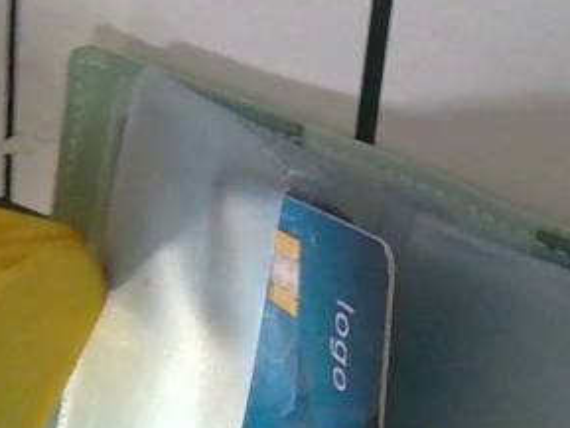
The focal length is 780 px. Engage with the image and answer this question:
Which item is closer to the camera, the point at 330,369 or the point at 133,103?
the point at 330,369

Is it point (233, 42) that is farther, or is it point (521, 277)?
point (233, 42)

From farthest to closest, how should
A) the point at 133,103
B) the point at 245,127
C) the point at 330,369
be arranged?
the point at 133,103
the point at 245,127
the point at 330,369

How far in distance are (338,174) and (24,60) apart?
9.3 centimetres

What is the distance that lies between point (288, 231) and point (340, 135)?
22 millimetres

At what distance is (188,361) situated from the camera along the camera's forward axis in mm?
147

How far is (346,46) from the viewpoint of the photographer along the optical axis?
12.2 cm

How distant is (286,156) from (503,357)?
47mm

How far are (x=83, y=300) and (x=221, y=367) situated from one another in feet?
0.102

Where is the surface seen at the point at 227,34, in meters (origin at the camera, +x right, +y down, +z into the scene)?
(-0.010, -0.032, 0.138)

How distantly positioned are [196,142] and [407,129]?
4.2 cm

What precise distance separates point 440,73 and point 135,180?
68 millimetres

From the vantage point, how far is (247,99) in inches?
5.36

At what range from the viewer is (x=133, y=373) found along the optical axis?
0.161m

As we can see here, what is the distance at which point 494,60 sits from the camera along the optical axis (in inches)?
4.16

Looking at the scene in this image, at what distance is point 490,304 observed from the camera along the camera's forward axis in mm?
104

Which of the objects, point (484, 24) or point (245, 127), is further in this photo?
point (245, 127)

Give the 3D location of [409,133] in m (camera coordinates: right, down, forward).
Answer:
(0.019, -0.012, 0.116)

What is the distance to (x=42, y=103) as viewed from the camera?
177 millimetres

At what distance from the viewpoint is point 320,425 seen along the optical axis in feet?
0.335

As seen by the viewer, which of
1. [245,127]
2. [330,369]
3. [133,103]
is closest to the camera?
[330,369]

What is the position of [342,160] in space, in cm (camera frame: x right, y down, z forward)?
(0.9, -0.8, 12.3)

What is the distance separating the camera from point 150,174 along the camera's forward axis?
149mm
